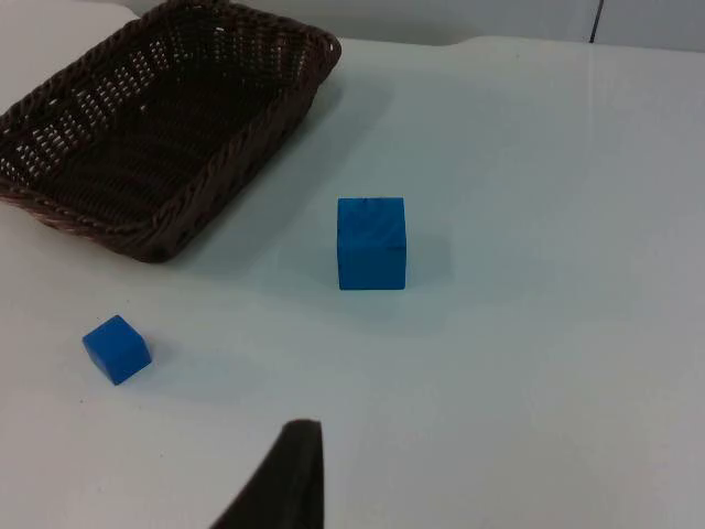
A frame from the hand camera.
The width across the large blue block works out to 5 centimetres.
Taking its longest dimension, the large blue block measures about 7 centimetres.
